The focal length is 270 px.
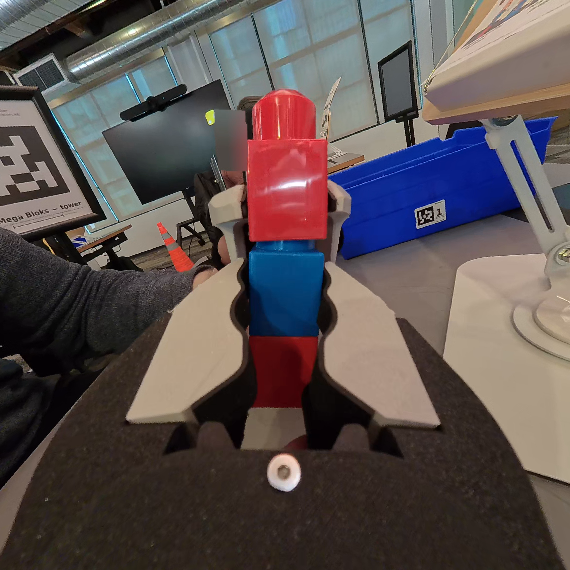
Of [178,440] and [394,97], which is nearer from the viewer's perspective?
[178,440]

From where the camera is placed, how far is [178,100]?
330.1cm

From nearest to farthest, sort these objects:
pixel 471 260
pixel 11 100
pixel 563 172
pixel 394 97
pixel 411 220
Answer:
1. pixel 471 260
2. pixel 411 220
3. pixel 563 172
4. pixel 11 100
5. pixel 394 97

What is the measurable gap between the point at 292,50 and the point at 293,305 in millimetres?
5406

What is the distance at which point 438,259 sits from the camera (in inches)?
12.97

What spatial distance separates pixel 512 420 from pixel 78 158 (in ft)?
21.539

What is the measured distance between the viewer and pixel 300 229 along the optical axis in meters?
0.107

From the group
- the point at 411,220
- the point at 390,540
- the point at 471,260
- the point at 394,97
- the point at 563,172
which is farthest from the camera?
the point at 394,97

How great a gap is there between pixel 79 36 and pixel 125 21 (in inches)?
24.71

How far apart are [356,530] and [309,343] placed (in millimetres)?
80

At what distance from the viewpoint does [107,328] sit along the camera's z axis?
335mm

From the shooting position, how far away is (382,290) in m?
0.311

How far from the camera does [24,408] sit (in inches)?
12.11

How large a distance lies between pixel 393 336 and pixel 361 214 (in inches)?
12.63

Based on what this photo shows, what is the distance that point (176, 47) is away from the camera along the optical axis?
403.9 centimetres

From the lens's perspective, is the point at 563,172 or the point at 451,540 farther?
the point at 563,172

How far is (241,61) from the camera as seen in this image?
13.844 feet

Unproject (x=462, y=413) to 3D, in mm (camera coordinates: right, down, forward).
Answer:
(42, 30, 64)

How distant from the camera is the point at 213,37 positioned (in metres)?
4.091

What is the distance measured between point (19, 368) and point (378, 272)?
1.495ft

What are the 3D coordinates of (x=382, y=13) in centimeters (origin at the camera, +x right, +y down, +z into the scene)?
(141.3, -390.7, 393.4)

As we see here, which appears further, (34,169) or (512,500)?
(34,169)

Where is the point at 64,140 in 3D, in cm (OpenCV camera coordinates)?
(-55.1, -36.1, 67.1)
